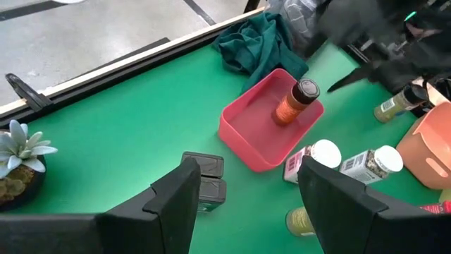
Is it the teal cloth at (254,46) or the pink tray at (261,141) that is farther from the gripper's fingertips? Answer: the teal cloth
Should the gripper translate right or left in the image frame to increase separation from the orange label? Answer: left
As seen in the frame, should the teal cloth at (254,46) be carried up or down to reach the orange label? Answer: down
